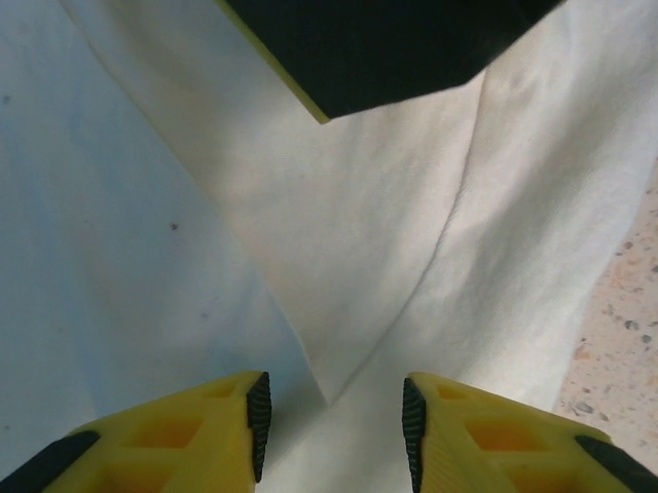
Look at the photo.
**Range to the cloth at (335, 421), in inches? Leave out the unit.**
4.8

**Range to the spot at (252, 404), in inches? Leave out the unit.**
3.1

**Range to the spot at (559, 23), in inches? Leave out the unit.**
4.4

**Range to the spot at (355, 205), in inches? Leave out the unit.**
4.6

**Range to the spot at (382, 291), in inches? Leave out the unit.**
4.6

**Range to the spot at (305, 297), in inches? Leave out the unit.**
4.7

